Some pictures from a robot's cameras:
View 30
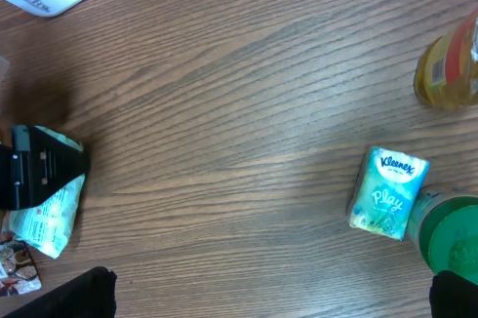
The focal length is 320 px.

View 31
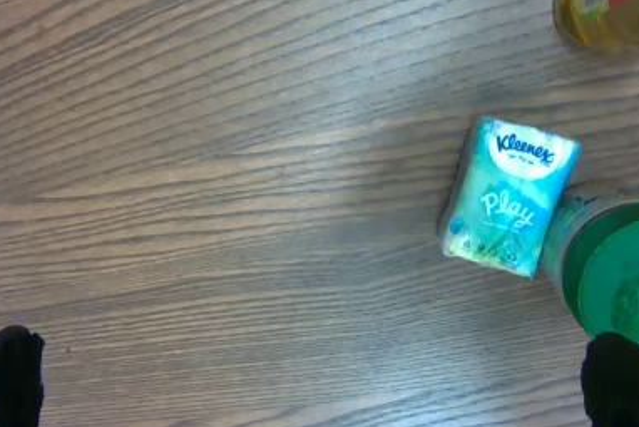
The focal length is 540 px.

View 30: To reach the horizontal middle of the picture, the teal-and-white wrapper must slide right.
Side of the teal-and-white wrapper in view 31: right.
